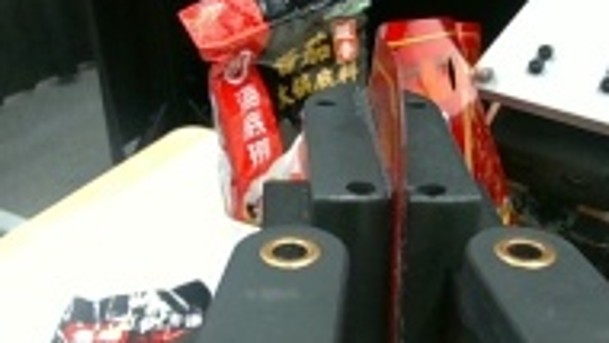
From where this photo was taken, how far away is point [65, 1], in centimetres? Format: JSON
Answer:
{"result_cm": 267.0}
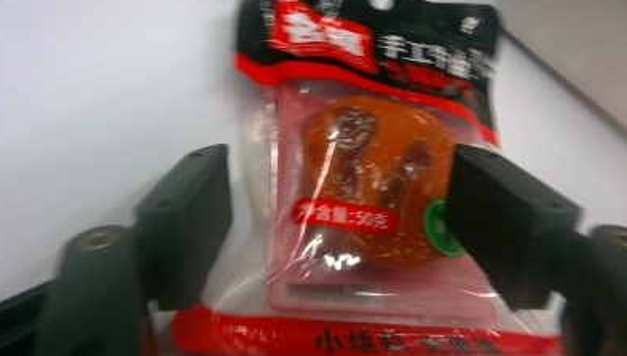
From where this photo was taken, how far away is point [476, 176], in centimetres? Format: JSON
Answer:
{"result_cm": 8.0}
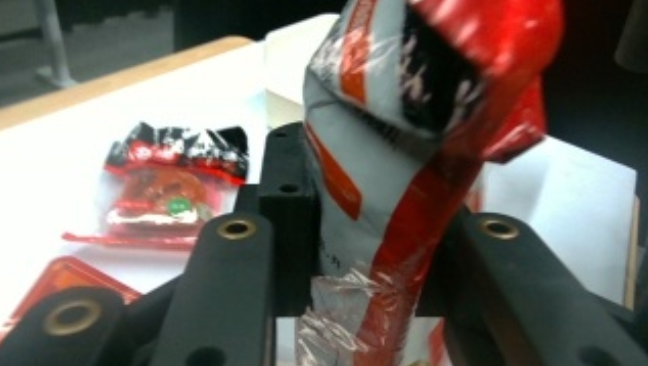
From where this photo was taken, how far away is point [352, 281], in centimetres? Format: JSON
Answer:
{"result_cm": 8.5}
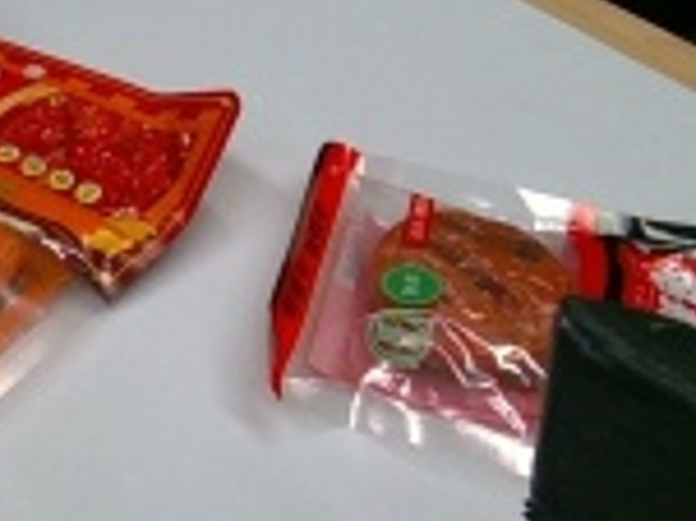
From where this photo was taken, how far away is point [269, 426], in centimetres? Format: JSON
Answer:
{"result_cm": 27.9}
